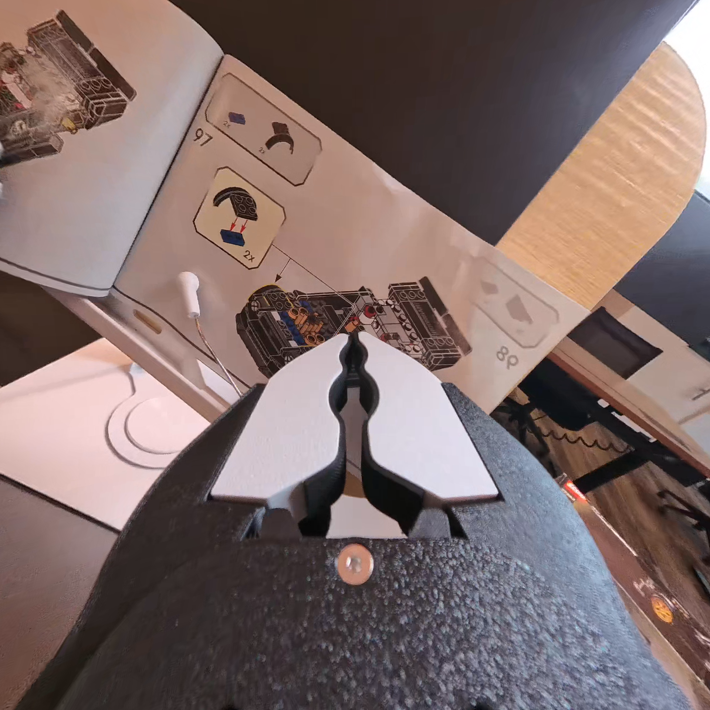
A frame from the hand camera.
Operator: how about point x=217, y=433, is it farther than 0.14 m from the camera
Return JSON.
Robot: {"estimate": false}
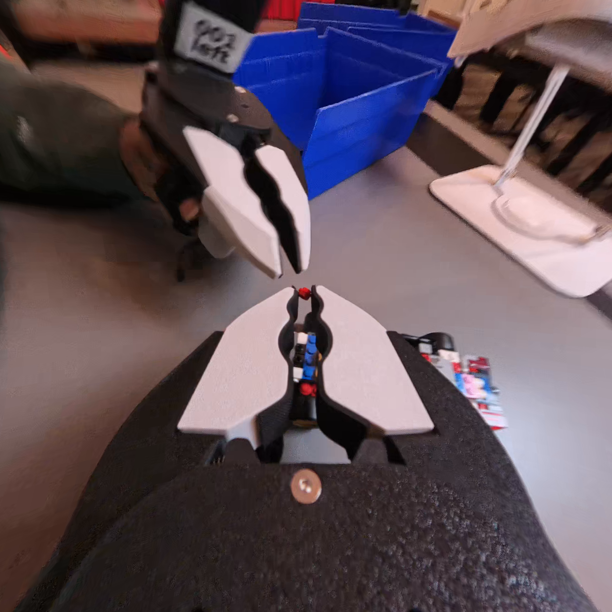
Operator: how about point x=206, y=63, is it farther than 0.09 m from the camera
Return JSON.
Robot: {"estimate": true}
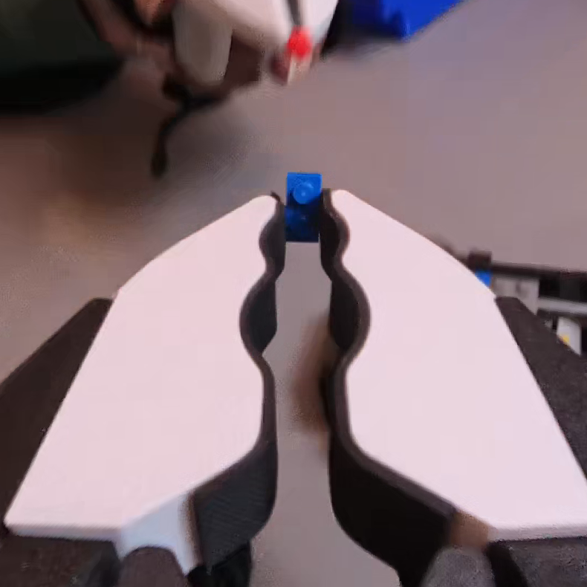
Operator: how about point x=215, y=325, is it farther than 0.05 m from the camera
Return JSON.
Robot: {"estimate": true}
